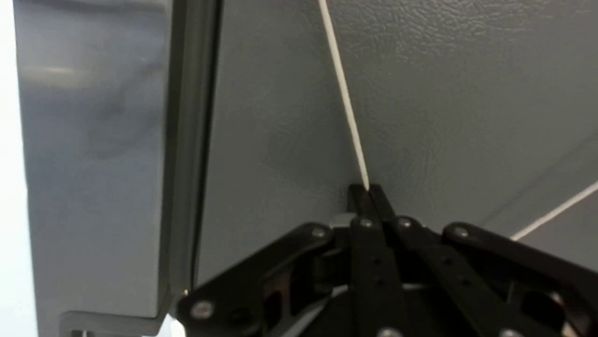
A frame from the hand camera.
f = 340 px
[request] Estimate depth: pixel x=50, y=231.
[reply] about 172 millimeters
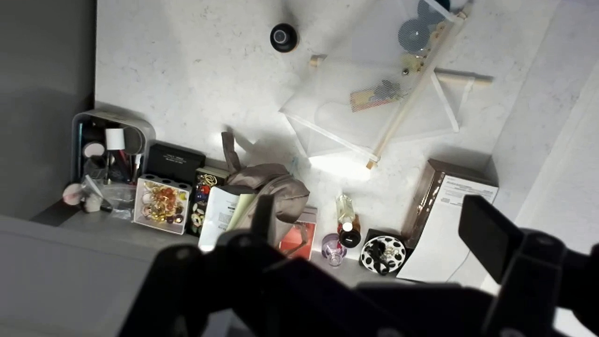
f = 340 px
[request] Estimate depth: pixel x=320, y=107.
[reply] about 703 millimeters
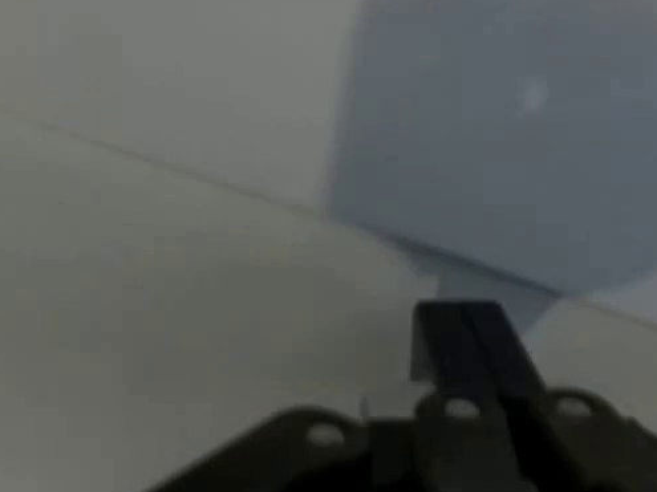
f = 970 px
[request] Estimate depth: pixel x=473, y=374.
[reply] about 139 millimeters
